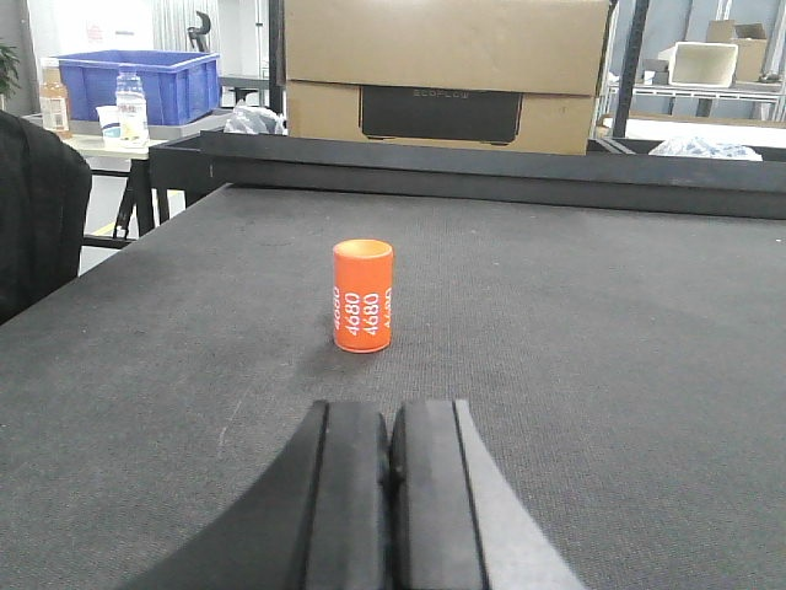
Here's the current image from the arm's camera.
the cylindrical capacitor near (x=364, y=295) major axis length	87 mm
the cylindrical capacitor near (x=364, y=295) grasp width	43 mm
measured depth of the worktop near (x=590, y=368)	460 mm
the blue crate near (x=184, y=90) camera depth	1533 mm
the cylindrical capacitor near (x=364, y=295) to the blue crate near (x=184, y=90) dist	1277 mm
